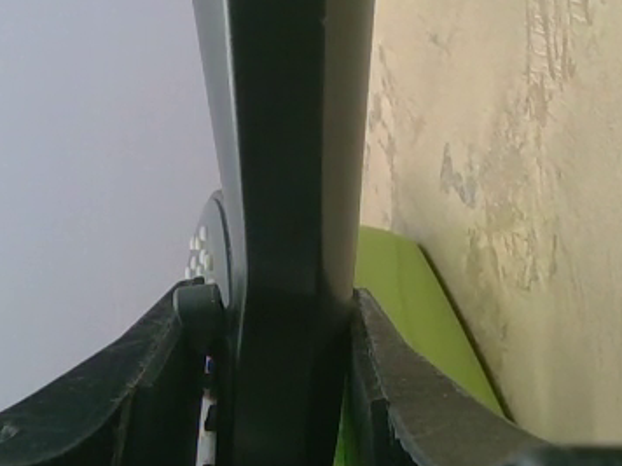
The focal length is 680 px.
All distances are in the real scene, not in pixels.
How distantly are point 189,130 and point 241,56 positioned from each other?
1.870ft

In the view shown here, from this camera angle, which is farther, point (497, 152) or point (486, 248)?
point (486, 248)

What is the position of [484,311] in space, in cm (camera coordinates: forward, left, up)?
(36.7, -9.3, -4.2)

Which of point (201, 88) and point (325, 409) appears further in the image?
point (201, 88)

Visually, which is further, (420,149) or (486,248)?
(420,149)

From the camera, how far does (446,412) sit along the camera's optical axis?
0.271 feet

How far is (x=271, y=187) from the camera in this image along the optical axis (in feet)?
0.301

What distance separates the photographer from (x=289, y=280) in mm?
102

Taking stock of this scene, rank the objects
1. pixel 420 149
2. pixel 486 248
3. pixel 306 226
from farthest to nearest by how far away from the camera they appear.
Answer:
pixel 420 149 > pixel 486 248 > pixel 306 226

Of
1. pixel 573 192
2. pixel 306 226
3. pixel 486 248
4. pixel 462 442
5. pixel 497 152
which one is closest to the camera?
pixel 462 442

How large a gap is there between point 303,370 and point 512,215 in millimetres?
238

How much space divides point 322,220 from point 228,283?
1.26 inches

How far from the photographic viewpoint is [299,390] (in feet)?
0.368

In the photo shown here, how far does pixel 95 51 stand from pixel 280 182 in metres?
0.579

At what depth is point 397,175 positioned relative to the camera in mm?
519

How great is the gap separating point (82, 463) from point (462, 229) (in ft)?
1.137

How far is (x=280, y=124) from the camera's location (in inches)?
3.35

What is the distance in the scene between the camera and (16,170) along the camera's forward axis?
24.22 inches

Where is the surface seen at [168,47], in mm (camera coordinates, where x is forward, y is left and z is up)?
(622, 132, 172)

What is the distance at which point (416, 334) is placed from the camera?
0.366 meters

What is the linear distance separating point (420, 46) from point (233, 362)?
14.66 inches

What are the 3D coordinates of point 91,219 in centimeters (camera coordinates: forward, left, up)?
(63.0, 20.2, 1.4)

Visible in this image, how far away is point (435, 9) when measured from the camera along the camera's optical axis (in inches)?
16.04
